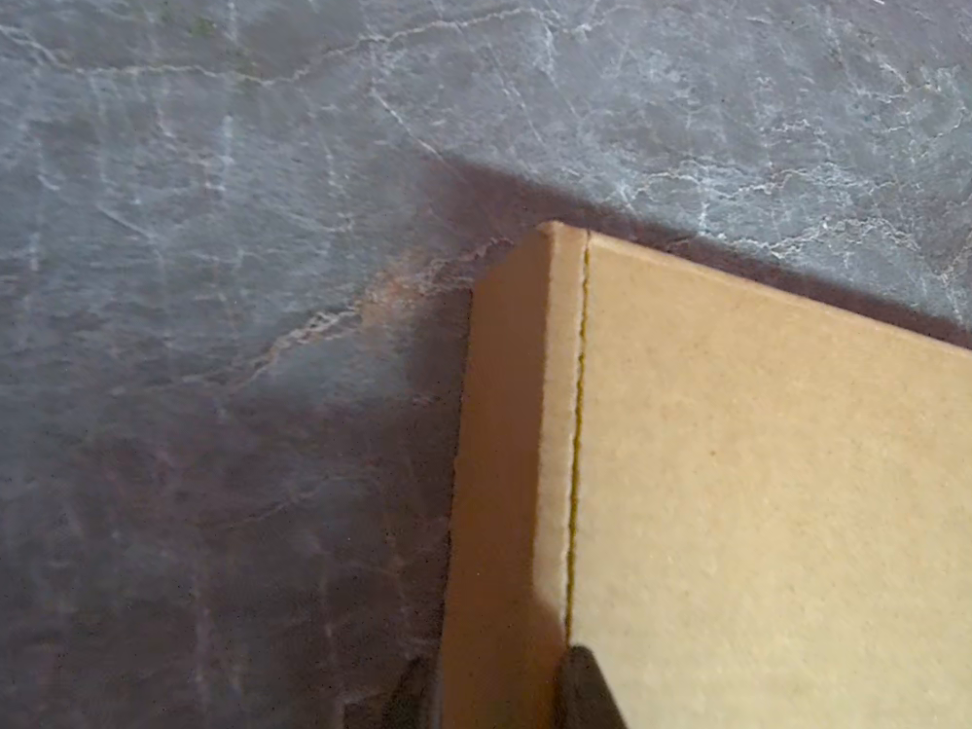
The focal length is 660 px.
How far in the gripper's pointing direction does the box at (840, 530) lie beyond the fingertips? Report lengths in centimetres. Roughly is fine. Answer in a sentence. In the pointing direction, the distance still to close between the jaws and the box at (840, 530) is 4 cm.
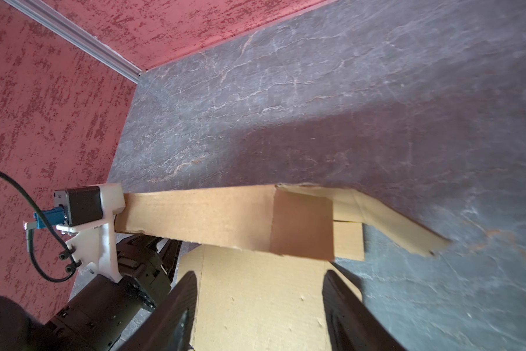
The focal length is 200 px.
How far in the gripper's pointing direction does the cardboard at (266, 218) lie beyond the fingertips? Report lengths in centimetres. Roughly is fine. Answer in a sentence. In the pointing direction, the distance still to close between the jaws and the cardboard at (266, 218) is 4 cm.
